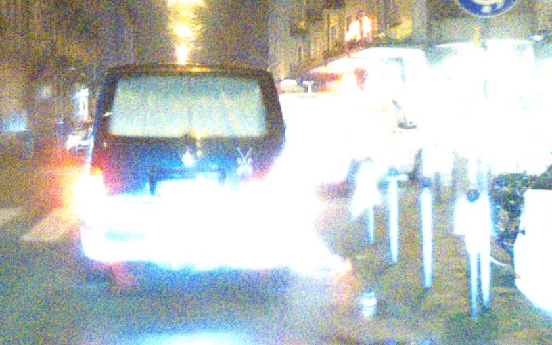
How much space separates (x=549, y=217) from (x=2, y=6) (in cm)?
4110

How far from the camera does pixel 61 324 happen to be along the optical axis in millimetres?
7946

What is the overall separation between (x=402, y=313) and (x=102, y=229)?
249cm

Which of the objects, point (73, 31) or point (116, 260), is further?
point (73, 31)

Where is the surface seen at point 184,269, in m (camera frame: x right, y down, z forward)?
(-0.75, 0.75, 8.69)

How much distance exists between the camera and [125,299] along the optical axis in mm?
8798

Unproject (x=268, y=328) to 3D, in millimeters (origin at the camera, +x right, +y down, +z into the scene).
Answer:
(-60, 1103, 7970)

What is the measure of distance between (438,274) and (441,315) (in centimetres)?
122

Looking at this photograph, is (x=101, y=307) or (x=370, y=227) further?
(x=370, y=227)

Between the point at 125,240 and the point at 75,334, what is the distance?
46.9 inches

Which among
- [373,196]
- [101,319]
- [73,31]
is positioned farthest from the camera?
[73,31]

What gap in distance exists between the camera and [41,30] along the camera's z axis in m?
58.7

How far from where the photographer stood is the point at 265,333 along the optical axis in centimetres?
800

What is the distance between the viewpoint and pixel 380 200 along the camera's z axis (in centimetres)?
1258

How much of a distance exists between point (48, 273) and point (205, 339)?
7.50 feet

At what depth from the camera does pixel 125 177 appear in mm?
8690

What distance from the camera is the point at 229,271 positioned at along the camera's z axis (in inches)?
345

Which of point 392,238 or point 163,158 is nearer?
point 163,158

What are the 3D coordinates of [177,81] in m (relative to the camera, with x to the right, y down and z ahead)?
(-0.82, -0.72, 8.79)

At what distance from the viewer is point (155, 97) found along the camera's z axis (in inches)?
344

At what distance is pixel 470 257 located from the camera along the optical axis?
813cm

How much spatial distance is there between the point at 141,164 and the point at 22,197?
11.3 m

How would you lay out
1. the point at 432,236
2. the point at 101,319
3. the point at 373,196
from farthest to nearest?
1. the point at 373,196
2. the point at 432,236
3. the point at 101,319
